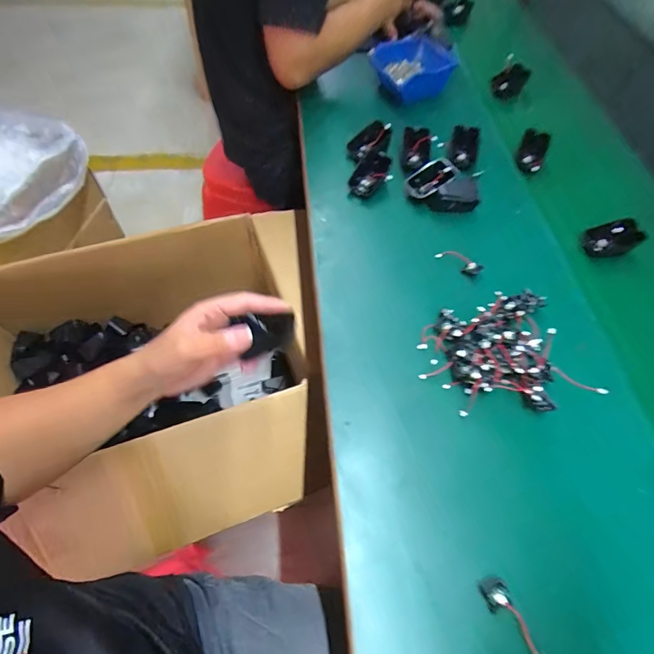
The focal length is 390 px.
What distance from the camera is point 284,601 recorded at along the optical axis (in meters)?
0.432

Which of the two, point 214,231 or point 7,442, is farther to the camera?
point 214,231

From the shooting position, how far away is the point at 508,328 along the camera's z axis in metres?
0.445

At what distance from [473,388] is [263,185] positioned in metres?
0.654

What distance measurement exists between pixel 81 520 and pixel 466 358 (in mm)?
516

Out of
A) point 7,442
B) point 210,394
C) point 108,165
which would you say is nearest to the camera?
point 7,442

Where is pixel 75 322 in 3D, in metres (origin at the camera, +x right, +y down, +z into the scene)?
(-0.476, -0.008, 0.738)

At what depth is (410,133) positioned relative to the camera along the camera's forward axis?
0.599 meters

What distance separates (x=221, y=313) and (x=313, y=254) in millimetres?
183

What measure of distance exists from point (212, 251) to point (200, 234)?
4.4 cm

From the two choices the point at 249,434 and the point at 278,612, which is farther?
the point at 249,434

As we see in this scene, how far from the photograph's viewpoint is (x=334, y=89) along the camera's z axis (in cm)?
69.8

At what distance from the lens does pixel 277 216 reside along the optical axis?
0.712 m

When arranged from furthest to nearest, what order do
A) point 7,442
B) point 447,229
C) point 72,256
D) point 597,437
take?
1. point 72,256
2. point 447,229
3. point 597,437
4. point 7,442

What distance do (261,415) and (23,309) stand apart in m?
0.475

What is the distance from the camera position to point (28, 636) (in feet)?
0.783

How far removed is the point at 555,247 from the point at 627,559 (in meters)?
0.390

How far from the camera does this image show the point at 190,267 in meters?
0.737

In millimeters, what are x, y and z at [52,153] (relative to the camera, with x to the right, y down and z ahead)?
(-519, -327, 733)

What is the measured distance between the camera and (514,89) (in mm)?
736

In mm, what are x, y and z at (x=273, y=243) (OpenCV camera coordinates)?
(-103, -159, 746)

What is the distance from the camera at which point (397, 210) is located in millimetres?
561

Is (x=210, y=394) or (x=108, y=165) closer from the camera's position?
(x=210, y=394)
